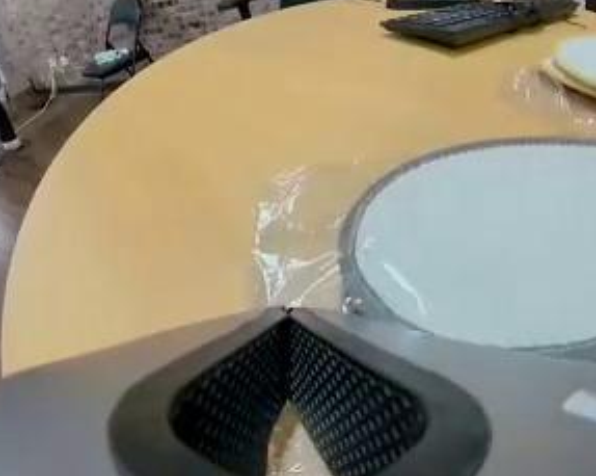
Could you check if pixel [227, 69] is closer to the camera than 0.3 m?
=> Nope.
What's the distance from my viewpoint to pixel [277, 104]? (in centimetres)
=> Measured from the camera, pixel [277, 104] is 27.2 cm away.
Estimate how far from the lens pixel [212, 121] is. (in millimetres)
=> From the viewpoint of this photo, pixel [212, 121] is 268 mm away.
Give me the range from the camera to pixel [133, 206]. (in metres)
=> Measured from the camera, pixel [133, 206] is 0.205 m away.
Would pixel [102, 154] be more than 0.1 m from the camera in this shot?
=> Yep.
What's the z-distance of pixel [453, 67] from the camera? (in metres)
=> The camera sees pixel [453, 67] at a depth of 0.279 m.
